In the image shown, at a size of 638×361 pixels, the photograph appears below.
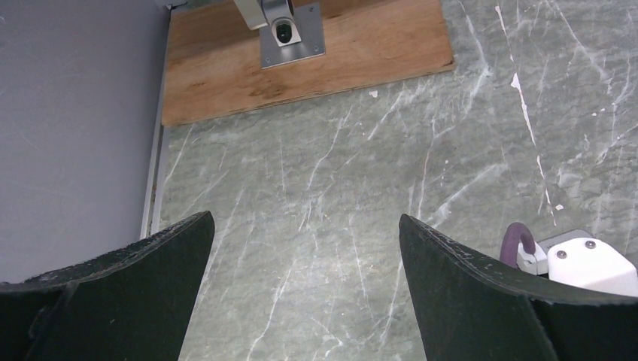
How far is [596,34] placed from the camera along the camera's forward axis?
40.2 cm

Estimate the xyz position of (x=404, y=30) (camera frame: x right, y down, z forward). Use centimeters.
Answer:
(12.2, -21.5, 45.6)

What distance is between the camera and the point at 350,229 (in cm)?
40.3

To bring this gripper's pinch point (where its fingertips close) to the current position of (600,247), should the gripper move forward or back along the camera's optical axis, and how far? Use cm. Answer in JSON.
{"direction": "forward", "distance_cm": 6.9}

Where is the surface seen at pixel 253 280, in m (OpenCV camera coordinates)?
(-0.082, 0.124, 0.413)

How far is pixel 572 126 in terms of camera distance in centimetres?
37.6

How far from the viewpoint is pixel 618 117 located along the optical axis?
1.206 ft

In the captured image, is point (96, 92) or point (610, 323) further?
point (96, 92)

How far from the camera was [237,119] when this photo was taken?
0.49 meters

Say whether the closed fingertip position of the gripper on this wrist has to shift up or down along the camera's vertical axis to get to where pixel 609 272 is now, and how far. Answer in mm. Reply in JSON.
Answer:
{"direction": "down", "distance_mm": 40}

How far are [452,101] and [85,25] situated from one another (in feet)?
1.71

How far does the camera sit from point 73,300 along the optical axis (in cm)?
6.5

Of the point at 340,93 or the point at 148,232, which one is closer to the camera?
the point at 340,93

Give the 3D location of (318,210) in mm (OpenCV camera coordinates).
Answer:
(1, 37, 419)

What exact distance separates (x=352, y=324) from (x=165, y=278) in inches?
12.18

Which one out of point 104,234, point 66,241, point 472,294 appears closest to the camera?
point 472,294

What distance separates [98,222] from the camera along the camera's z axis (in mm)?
444

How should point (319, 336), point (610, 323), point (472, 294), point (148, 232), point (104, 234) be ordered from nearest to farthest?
point (610, 323) → point (472, 294) → point (319, 336) → point (104, 234) → point (148, 232)

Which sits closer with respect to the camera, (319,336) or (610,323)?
(610,323)

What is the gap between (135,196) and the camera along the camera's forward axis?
1.673 feet

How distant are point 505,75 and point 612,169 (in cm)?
16.1

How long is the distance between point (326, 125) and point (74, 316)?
0.41 metres

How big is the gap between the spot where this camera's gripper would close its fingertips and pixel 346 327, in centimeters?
26.9

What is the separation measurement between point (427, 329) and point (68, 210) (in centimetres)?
46.1

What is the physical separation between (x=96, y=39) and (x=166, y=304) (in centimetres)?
52.6

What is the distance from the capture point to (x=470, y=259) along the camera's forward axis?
0.302 feet

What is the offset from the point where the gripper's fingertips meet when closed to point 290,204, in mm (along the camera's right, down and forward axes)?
(-30, 11, 282)
